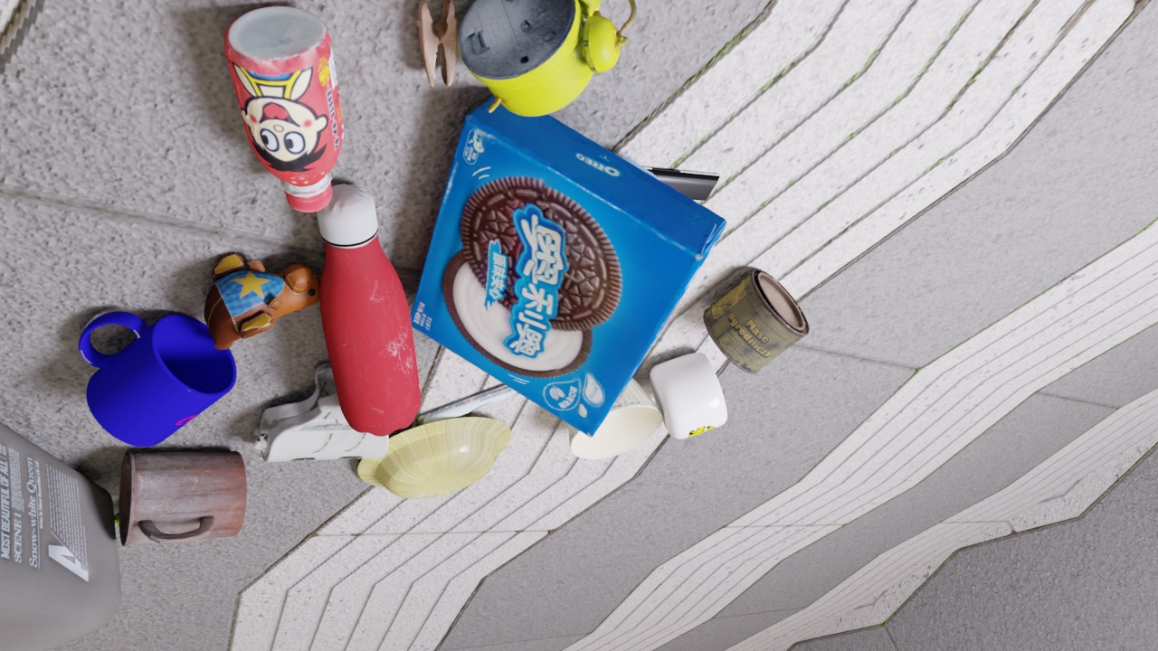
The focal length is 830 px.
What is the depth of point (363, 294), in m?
0.658
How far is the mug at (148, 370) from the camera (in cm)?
68.2
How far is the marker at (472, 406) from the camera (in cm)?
92.9
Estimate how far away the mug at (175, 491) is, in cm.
81.6
